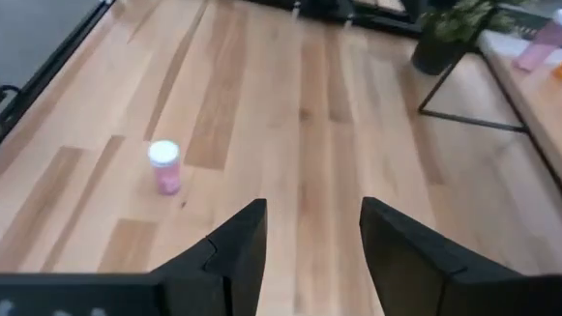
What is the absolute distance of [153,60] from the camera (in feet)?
1.51

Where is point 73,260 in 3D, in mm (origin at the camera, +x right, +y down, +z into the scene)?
(-182, 90, 274)

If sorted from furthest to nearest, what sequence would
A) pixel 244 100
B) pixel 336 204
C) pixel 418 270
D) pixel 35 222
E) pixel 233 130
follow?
pixel 244 100, pixel 233 130, pixel 336 204, pixel 35 222, pixel 418 270

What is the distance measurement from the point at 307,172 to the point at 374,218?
0.972 ft

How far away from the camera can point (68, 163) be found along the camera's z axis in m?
0.33

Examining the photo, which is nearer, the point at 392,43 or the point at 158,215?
the point at 158,215

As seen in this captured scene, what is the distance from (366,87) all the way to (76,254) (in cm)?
45.4

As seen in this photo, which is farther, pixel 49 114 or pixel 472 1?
pixel 472 1

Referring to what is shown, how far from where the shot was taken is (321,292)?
29.9 centimetres

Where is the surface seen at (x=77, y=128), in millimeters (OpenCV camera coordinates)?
(-234, -35, 361)

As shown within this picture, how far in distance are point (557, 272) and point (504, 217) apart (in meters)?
0.08

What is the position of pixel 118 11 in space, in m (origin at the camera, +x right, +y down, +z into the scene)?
(-0.271, -0.245, 0.519)

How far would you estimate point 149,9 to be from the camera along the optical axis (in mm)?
539

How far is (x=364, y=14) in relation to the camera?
641 millimetres

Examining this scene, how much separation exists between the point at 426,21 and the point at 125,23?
482 mm

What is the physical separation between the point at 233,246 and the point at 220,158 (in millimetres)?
311

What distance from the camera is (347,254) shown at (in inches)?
12.94

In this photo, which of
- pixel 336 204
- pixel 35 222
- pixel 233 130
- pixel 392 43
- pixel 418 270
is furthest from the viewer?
pixel 392 43

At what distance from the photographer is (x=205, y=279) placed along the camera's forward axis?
5.4cm

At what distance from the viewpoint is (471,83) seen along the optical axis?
59.8 cm

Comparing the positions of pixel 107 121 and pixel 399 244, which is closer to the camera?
pixel 399 244

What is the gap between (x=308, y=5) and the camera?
0.61m

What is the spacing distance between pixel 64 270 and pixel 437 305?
308 millimetres
